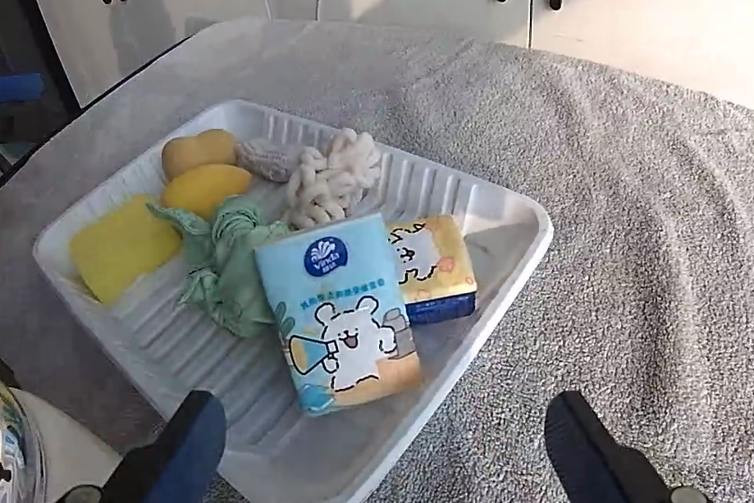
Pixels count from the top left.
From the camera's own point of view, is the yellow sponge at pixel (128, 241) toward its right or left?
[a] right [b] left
[b] left
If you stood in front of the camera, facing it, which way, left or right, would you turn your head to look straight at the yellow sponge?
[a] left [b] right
[b] right
